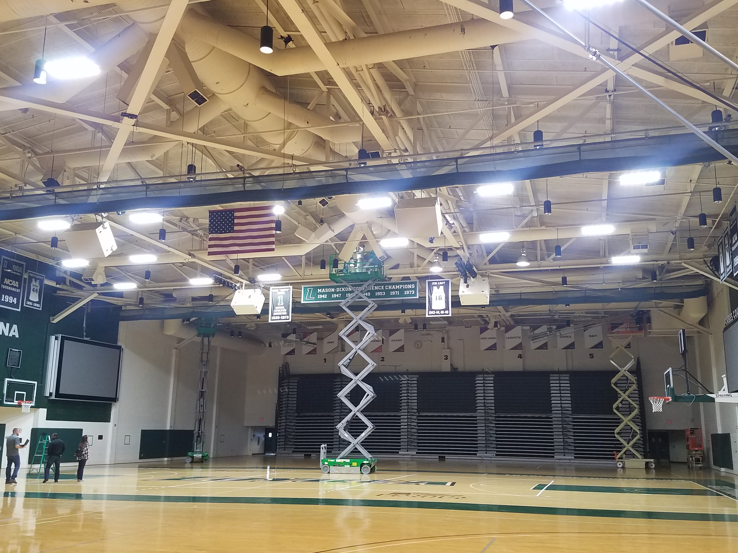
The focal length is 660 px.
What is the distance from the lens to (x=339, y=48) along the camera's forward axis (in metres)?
10.5

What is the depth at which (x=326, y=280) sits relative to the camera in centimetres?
2576

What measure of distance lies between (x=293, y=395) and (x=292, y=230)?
63.9ft

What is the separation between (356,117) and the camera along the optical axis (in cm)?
1453

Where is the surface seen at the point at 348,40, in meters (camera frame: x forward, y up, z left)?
(10.55, 3.74, 0.32)

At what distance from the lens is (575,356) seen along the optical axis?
3531 centimetres

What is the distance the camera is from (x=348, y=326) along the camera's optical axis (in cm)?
2437

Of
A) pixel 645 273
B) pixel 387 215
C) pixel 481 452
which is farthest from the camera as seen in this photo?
pixel 481 452

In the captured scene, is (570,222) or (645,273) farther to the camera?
(645,273)

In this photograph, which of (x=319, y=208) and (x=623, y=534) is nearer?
(x=623, y=534)

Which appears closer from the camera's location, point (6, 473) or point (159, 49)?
point (159, 49)

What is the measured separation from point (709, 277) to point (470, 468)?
1242cm

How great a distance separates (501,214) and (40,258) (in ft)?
57.6

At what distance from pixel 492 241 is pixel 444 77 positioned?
6433 mm

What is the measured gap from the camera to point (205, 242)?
22.9m

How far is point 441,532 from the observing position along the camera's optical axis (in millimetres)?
10466

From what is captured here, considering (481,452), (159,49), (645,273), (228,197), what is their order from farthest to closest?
(481,452) > (645,273) > (228,197) > (159,49)

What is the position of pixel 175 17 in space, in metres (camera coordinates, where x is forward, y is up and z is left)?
(8.96, 3.48, 2.60)

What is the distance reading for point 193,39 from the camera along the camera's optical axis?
35.5 ft

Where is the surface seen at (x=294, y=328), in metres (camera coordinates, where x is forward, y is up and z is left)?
(38.71, -3.03, 4.38)

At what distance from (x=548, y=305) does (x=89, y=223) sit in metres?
23.2

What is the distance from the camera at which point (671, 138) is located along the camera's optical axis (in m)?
12.2

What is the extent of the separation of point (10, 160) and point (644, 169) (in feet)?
49.4
